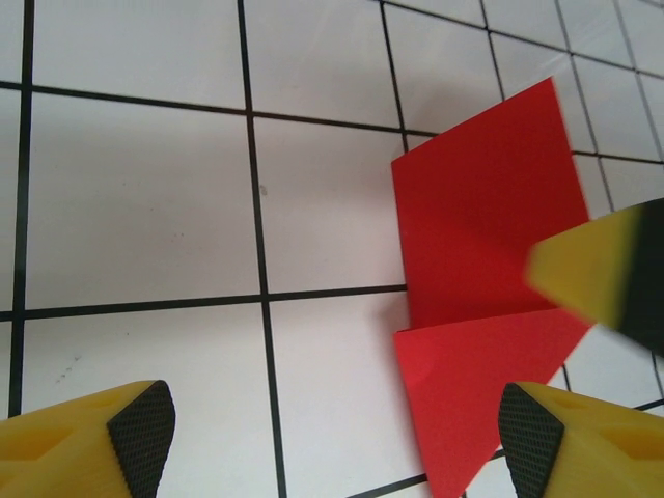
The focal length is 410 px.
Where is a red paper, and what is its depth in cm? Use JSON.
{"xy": [490, 187], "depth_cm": 19.7}
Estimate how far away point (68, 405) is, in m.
0.078
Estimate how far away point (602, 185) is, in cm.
33.9
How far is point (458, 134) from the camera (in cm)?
21.5
